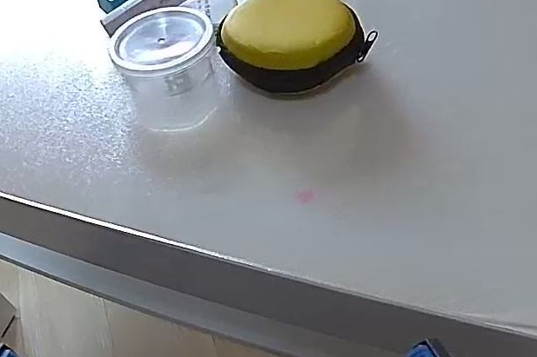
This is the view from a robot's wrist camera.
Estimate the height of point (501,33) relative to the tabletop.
Its height is 0 cm.
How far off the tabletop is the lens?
The camera is at 20 cm.
